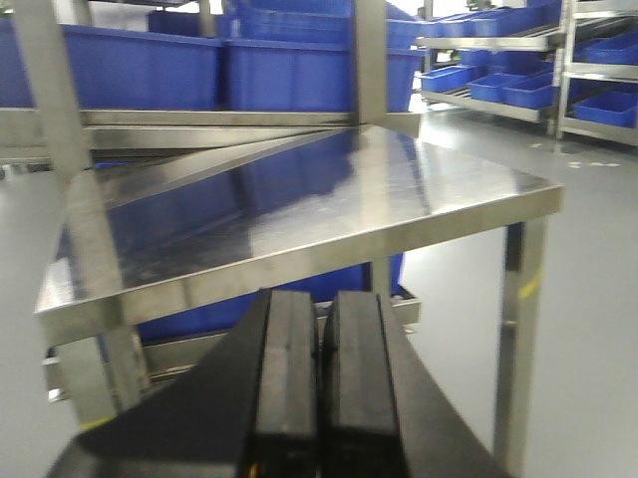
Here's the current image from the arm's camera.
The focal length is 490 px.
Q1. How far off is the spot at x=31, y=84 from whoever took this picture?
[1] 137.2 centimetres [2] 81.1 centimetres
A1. [2]

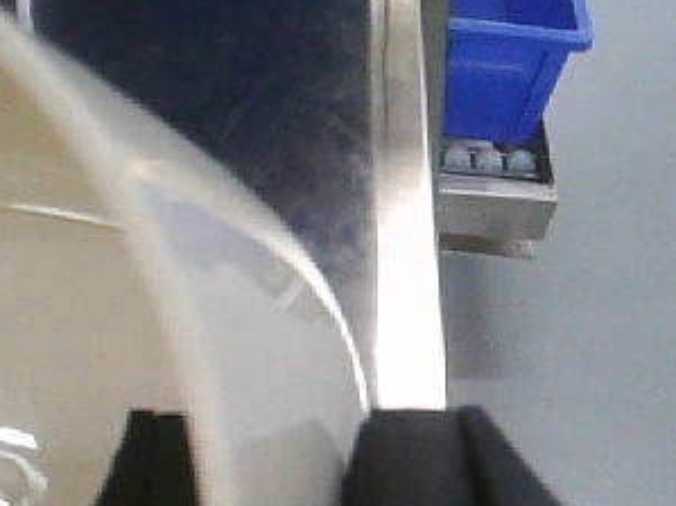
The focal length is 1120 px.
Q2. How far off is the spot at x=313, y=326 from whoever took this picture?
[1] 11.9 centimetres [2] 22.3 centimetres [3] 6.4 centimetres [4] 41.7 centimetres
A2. [1]

